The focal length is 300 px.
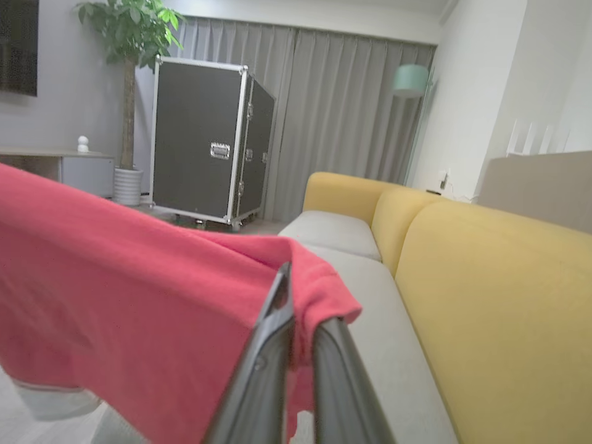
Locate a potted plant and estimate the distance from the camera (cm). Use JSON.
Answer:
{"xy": [127, 37], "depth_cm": 264.0}

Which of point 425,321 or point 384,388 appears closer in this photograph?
point 384,388

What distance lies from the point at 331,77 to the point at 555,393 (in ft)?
11.103

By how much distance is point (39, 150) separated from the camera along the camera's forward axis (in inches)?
83.08

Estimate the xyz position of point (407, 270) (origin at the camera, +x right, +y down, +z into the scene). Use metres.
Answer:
(0.430, 0.188, 1.159)

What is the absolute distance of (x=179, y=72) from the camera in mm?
2328

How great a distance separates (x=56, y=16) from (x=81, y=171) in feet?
3.821

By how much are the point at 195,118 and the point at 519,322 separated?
7.886 feet

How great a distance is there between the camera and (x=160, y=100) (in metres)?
2.374

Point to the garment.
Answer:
(87,278)

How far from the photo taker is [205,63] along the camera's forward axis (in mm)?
2296

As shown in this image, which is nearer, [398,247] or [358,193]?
[398,247]

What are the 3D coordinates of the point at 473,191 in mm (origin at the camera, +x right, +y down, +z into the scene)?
(849, -145, 1449)

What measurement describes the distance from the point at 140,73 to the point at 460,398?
3659 mm

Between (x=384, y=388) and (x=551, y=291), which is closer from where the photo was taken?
(x=551, y=291)

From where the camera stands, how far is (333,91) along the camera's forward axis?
3.277 m

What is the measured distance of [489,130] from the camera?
1.424 metres

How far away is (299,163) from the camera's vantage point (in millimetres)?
3425

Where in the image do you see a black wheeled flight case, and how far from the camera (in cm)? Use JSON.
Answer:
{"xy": [205, 142], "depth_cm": 238.6}

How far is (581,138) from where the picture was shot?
117.1 centimetres
